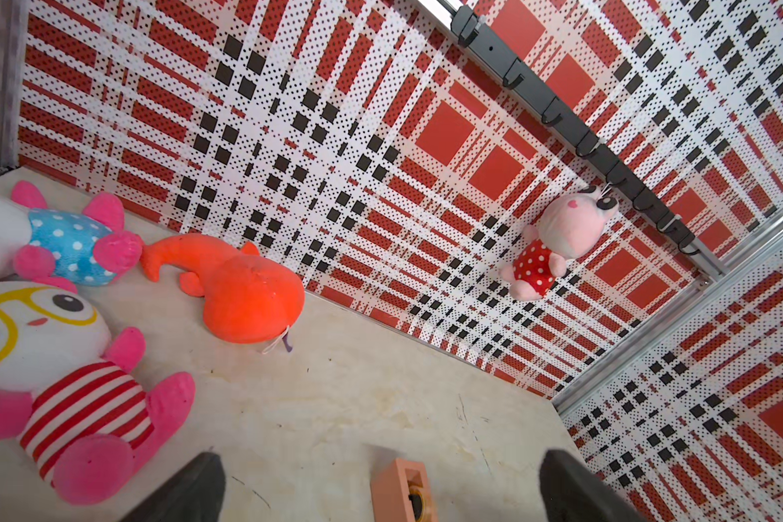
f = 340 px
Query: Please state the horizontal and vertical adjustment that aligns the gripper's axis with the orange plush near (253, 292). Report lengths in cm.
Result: left: 15.5 cm, down: 11.3 cm
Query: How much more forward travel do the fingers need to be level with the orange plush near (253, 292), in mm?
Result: 298 mm
